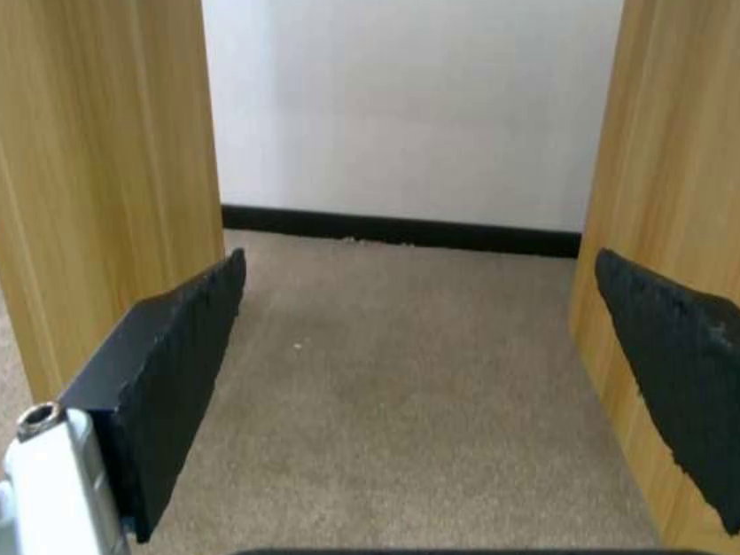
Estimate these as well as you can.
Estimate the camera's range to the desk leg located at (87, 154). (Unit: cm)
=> approx. 45.7 cm
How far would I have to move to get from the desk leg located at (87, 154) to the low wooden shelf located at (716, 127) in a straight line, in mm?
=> approx. 633 mm
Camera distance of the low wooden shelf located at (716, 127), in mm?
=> approx. 396 mm
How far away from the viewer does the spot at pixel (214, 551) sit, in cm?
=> approx. 46.1 cm
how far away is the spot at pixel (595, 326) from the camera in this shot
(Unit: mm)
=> approx. 664 mm
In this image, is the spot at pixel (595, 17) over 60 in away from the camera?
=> no
